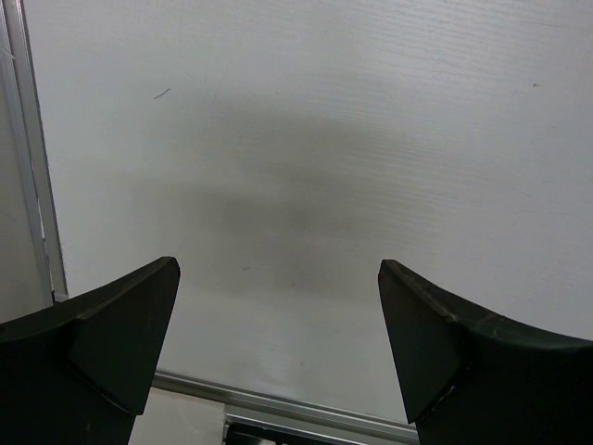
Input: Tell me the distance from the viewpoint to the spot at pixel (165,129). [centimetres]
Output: 24.0cm
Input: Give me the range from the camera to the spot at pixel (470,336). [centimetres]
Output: 7.4cm
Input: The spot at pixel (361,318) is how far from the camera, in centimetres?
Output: 28.8cm
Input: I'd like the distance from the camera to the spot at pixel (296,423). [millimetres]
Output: 352mm
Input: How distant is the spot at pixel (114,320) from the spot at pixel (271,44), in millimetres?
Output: 175mm
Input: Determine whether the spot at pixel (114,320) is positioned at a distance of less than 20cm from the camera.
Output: yes
